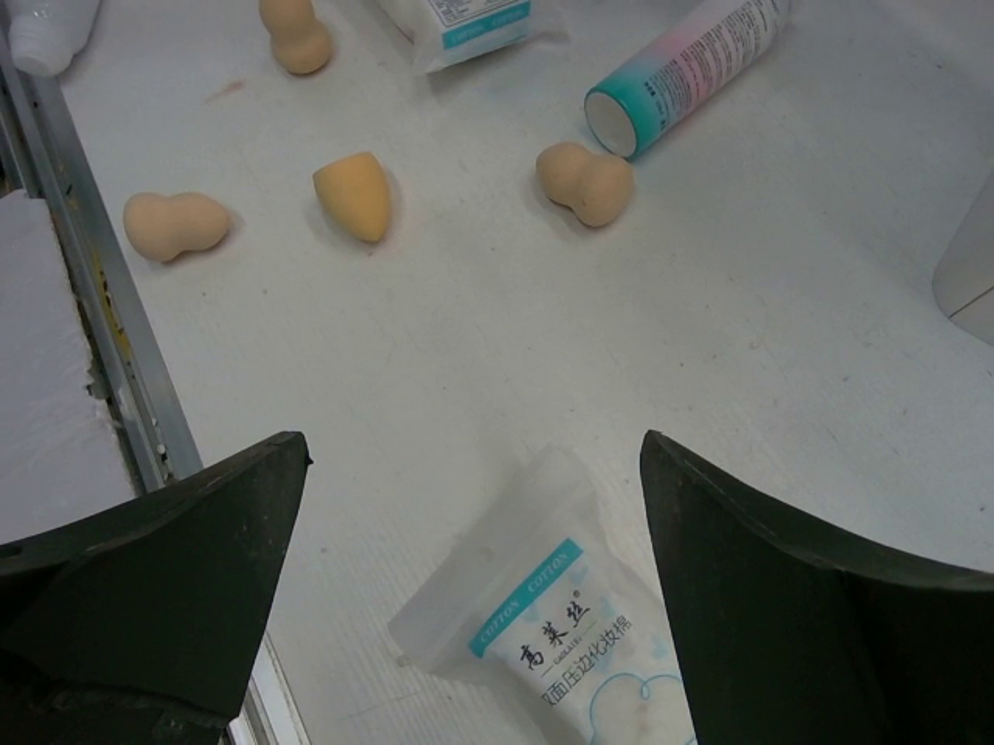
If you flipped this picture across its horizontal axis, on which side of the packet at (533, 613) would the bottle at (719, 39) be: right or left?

Right.

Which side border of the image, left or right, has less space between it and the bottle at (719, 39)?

Right.

